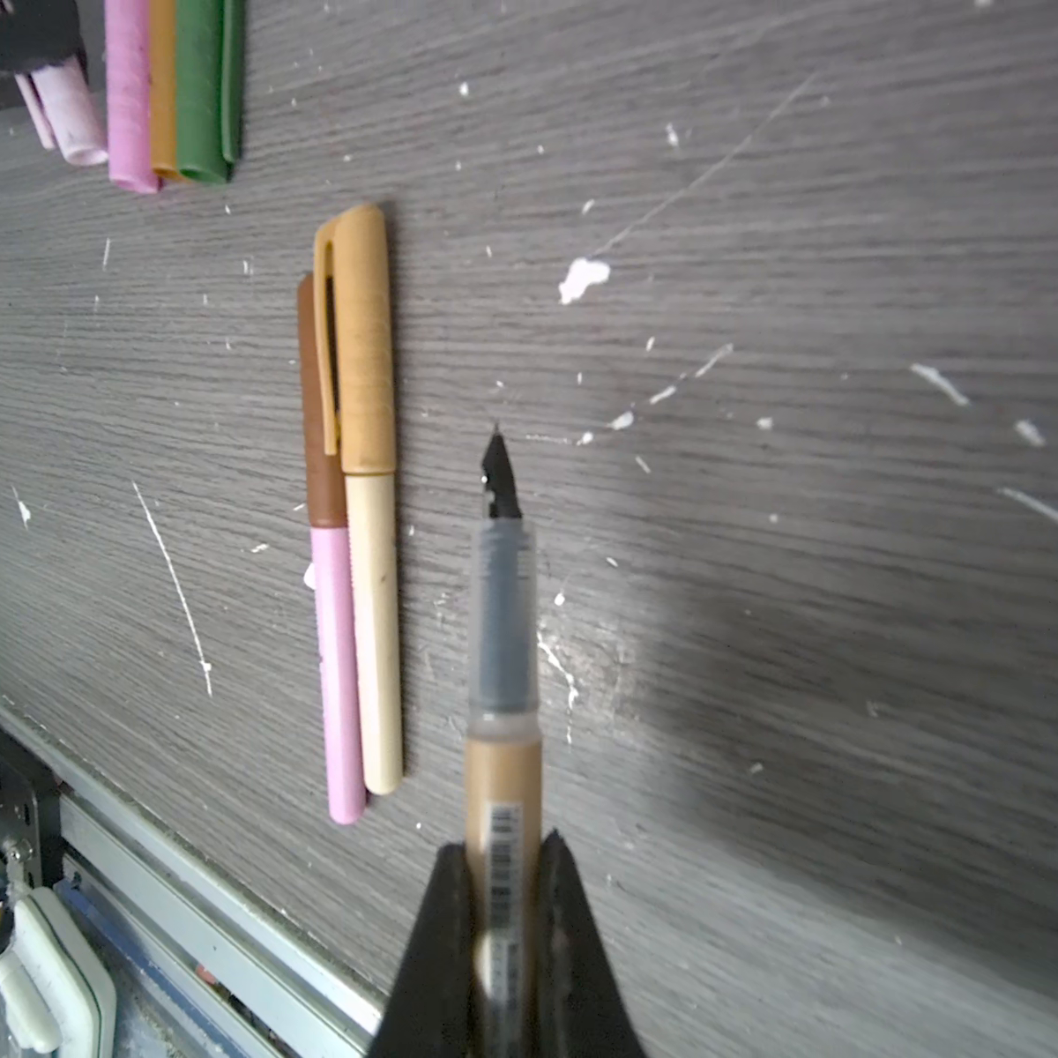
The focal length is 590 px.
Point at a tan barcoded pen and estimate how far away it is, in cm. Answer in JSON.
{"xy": [506, 751], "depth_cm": 8.3}
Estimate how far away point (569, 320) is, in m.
0.12
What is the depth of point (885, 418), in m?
0.10
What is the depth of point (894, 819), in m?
0.10
